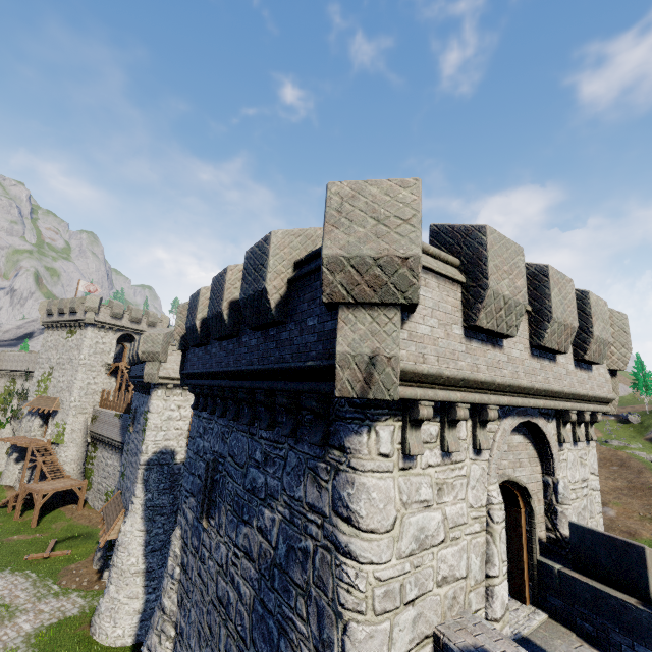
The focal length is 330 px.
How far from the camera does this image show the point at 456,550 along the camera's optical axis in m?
5.63

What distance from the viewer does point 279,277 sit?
20.8 ft

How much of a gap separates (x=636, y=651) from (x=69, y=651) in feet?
80.6

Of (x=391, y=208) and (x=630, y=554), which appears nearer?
(x=391, y=208)

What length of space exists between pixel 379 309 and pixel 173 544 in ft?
37.9

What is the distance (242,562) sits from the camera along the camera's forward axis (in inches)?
281

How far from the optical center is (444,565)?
5.40 meters

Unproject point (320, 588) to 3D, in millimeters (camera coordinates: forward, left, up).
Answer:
(5000, 86, -4023)

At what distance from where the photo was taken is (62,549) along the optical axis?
87.7 ft

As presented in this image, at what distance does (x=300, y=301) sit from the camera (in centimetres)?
605

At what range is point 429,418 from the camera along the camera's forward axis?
5.14 meters

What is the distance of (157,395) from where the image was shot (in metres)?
20.9

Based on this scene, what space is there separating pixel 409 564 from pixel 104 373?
46.1 metres

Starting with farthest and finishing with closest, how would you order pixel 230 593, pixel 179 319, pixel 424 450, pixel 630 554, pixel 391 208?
pixel 179 319, pixel 230 593, pixel 630 554, pixel 424 450, pixel 391 208

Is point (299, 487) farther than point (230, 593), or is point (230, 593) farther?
point (230, 593)

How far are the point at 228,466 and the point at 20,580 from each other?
27.0 m

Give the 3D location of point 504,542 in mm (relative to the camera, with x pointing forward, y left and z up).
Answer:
(6152, -3374, -4086)

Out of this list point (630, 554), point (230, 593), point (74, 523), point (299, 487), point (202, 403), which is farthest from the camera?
point (74, 523)

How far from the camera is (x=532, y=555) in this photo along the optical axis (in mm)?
7582

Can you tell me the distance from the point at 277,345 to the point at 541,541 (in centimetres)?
800

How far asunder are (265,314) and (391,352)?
2913mm

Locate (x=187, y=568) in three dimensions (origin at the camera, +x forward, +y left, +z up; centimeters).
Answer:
(989, 419, -737)

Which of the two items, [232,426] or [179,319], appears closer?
[232,426]
